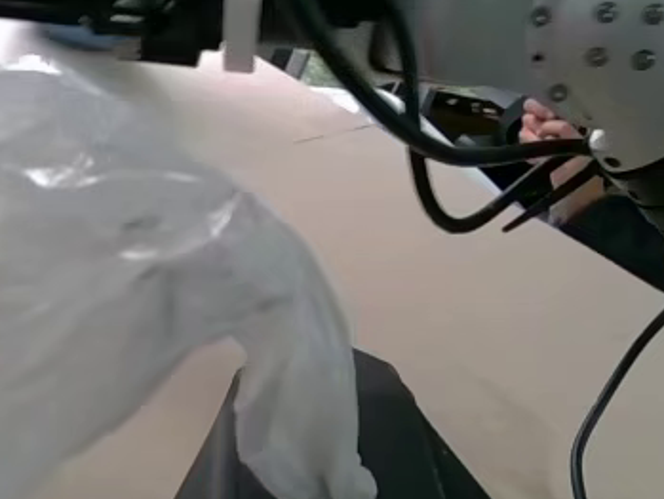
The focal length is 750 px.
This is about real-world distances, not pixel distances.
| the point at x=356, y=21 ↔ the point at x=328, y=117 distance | 449 millimetres |
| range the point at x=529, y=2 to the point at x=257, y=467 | 187 millimetres |
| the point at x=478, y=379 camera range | 381 millimetres |
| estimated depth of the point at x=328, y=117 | 667 millimetres |
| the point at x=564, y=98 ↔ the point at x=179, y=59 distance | 111 millimetres |
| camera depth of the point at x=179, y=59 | 220 millimetres |
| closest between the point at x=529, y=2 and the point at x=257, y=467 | the point at x=257, y=467 |
